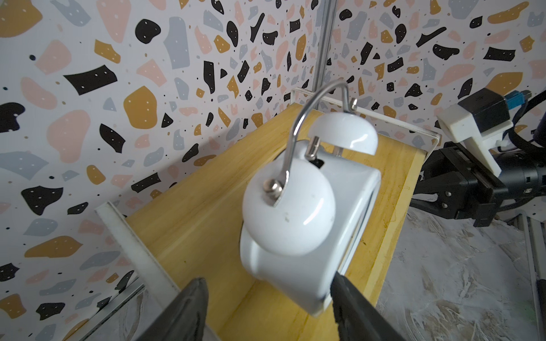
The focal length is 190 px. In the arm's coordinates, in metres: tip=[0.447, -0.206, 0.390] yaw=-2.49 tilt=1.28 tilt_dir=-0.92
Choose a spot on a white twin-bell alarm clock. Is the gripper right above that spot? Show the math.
White twin-bell alarm clock: pixel (295, 221)
Going straight down, the gripper lands at: (270, 285)
Error right in the picture ≈ 0.008 m
Error up in the picture ≈ 0.001 m
Picture right, in the arm's axes = (cos(yaw), sin(yaw)) = (cos(-2.49), sin(-2.49)) = (-0.795, -0.606)
Picture up, in the arm's axes = (-sin(yaw), cos(yaw)) = (0.606, -0.795)
Move = error right · picture right + error up · picture up = 0.008 · (-0.795, -0.606) + 0.001 · (0.606, -0.795) = (-0.006, -0.006) m
Target = tip + move = (0.447, -0.206) + (-0.006, -0.006) = (0.441, -0.212) m
Distance to move = √((-0.006)² + (-0.006)²) = 0.008 m
Lined up (within 0.02 m)? 0.008 < 0.02, so yes
